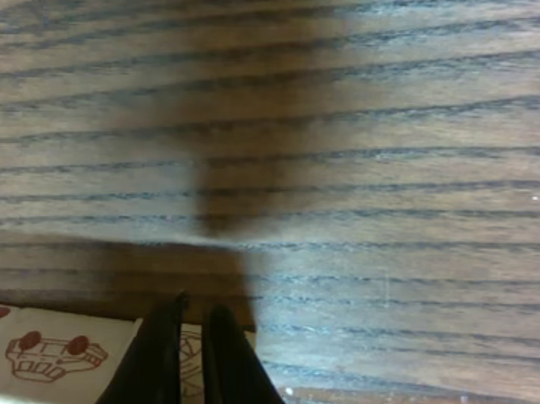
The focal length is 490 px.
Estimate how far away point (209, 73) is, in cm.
10.2
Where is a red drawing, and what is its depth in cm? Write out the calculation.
Location: (45, 358)
Edges: (6, 353), (102, 363)
Apparent size = √((102 − 6)² + (363 − 353)²) = 97 px
Actual size ≈ 2.2 cm
Depth = focal length × actual size ÷ apparent size = 490 × 2.2 ÷ 97 = 11.1 cm
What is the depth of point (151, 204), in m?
0.113
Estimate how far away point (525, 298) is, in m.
0.107
